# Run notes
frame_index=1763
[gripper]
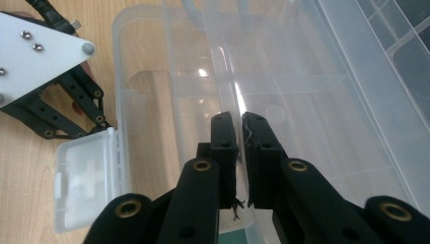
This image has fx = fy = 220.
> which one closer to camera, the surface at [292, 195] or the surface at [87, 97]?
surface at [292, 195]
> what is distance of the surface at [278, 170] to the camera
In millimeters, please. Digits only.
75
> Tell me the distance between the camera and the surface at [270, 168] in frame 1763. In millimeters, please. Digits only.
78
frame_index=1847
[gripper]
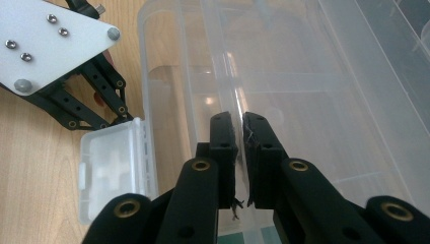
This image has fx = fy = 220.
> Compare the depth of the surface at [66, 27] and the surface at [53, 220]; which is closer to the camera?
surface at [66, 27]
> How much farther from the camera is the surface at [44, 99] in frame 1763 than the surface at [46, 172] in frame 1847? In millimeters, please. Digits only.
38
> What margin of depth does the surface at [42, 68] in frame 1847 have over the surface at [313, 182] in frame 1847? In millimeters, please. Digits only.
67
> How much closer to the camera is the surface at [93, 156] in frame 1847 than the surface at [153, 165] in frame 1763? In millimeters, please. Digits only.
89
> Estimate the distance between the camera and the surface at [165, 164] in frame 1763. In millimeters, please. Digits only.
264
